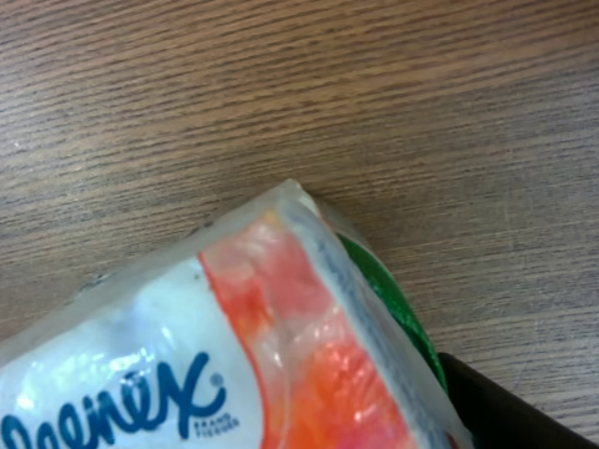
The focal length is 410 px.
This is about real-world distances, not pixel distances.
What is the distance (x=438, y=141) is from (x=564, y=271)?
0.066 m

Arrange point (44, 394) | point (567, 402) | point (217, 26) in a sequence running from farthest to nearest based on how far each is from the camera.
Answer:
point (567, 402)
point (217, 26)
point (44, 394)

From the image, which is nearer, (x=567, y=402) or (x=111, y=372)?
(x=111, y=372)

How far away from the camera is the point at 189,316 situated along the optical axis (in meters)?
0.065

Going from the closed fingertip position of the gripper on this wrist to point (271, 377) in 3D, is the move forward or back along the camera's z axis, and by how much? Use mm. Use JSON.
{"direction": "back", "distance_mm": 31}

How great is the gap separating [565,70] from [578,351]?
10.1 cm

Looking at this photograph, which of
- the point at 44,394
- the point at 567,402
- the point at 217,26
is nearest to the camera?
the point at 44,394

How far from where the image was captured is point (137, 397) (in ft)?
0.208

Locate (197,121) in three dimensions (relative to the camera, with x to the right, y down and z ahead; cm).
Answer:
(-3.6, -3.6, 14.1)

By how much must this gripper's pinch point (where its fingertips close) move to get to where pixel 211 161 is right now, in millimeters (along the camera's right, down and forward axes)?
(-24, -57, 49)

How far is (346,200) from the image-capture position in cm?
14.7

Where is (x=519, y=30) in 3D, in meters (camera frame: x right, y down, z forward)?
(0.072, -0.063, 0.137)

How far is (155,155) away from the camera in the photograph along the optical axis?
5.63 inches

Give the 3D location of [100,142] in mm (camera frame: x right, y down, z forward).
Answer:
(-73, -30, 142)

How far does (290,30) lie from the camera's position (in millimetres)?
136

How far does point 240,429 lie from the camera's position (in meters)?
0.063

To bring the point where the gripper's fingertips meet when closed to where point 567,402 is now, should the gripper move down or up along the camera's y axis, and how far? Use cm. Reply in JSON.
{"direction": "down", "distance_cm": 3.4}

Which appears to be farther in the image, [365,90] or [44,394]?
[365,90]

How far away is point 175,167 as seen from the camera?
0.472 feet

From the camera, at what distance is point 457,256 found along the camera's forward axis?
15.1 centimetres

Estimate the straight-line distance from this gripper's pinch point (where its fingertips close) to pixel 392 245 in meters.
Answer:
0.074

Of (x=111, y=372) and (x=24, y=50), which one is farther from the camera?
(x=24, y=50)

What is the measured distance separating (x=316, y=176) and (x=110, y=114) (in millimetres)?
77

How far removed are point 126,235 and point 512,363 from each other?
6.06 inches

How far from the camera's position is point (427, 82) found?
5.50 inches

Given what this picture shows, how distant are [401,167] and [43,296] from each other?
0.478 ft

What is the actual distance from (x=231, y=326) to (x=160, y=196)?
0.095 meters
